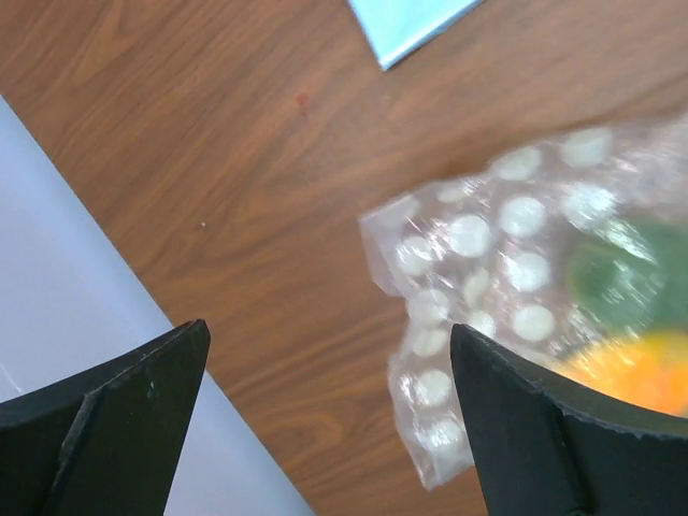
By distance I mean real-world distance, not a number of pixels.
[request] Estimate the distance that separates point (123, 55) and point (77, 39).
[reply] Just about 43 mm.
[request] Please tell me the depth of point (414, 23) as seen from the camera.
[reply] Maybe 259 mm.
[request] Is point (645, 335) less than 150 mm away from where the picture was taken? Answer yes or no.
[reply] No.
